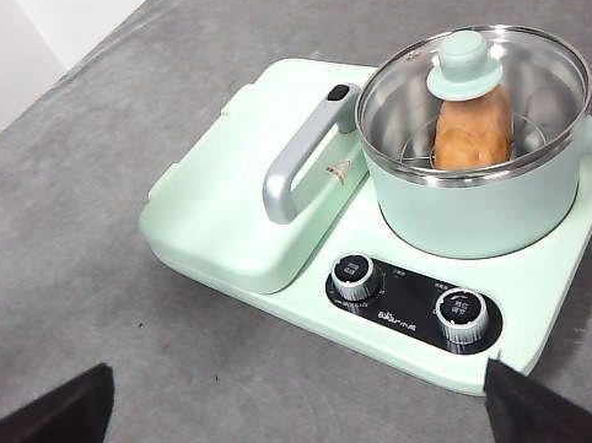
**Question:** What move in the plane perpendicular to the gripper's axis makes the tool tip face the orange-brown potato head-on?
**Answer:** 11.8 cm to the right and 1.2 cm up, then it's aligned.

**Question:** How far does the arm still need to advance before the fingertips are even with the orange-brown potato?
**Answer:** About 27.6 cm.

